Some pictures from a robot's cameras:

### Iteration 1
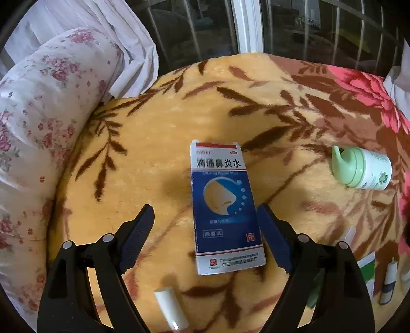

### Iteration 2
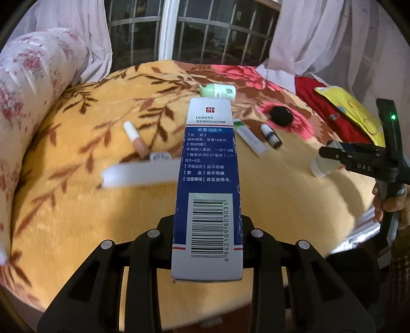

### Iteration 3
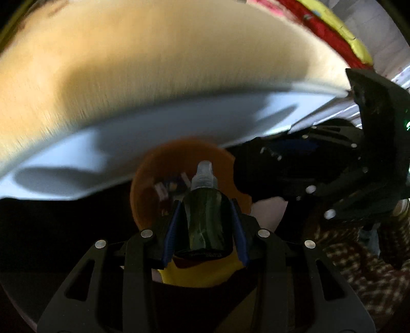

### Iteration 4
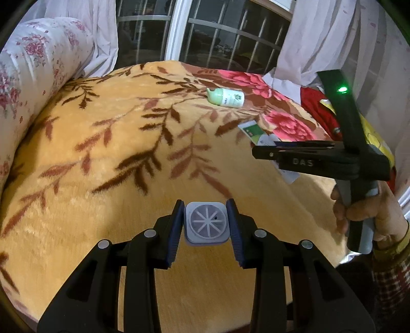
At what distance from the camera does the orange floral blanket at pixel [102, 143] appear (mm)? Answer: 201
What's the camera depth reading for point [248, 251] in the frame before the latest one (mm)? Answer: 67
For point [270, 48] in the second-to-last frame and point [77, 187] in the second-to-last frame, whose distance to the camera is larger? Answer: point [77, 187] in the second-to-last frame
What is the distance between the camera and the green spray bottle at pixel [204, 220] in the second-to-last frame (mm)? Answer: 90
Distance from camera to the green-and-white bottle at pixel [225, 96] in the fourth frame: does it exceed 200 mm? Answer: Yes
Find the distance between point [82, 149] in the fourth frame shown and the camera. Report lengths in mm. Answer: 184
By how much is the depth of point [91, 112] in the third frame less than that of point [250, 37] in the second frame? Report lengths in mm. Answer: 485
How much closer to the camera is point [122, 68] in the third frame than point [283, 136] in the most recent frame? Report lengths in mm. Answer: 280
